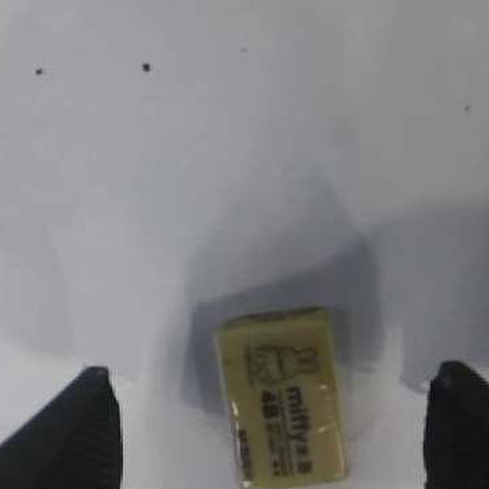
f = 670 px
What 3D move, in the hand's own frame, puts the fingertips on the eraser located at (284, 396)? Roughly is fine.
I'd say 3 mm to the right, 3 mm down and 1 mm forward.
